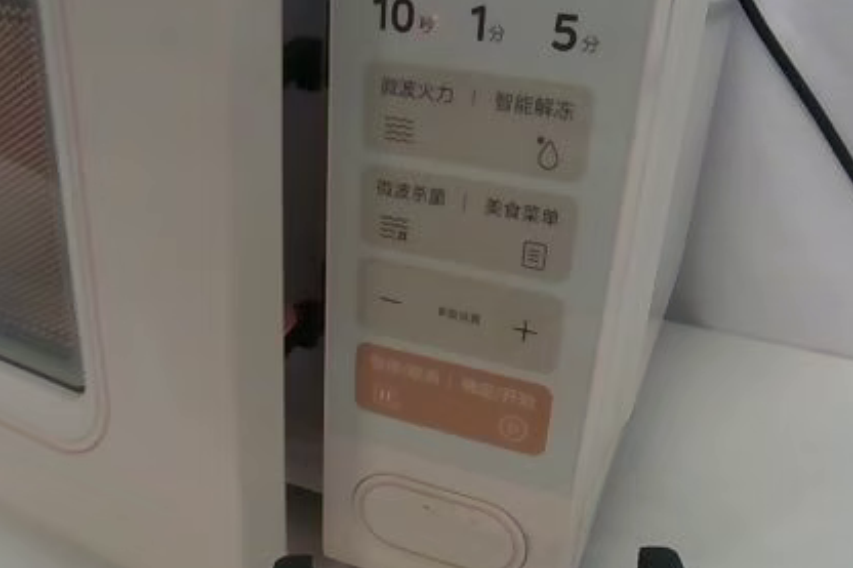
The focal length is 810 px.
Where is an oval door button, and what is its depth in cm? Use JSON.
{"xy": [439, 532], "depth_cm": 25.2}
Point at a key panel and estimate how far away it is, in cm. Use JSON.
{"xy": [464, 222], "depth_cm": 20.9}
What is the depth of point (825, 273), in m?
0.472
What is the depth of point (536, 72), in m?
0.188
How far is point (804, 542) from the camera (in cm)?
32.4
